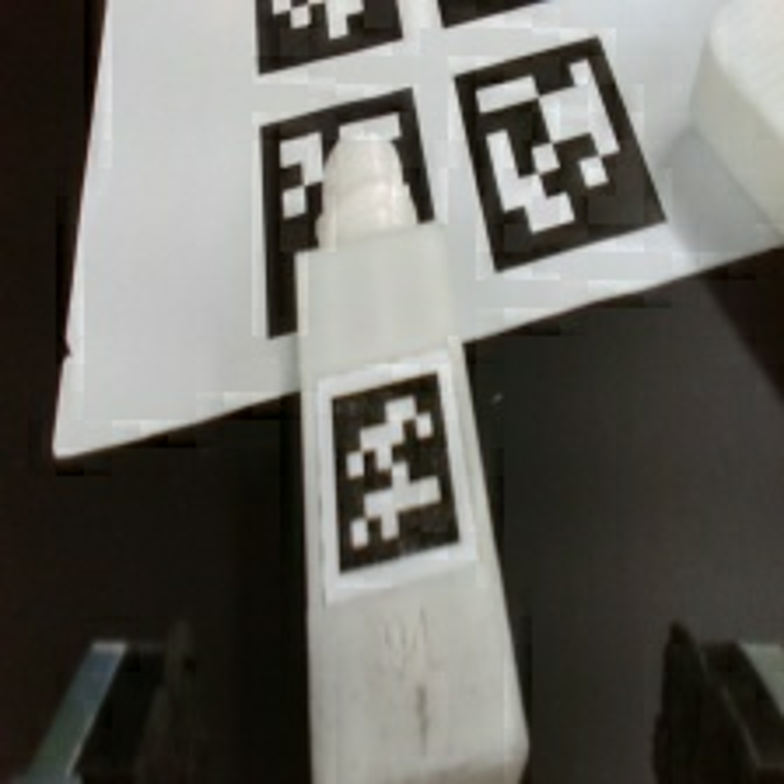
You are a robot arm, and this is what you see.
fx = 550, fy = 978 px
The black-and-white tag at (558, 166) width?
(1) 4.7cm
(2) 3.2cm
1
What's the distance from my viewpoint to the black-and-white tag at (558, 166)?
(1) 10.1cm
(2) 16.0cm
2
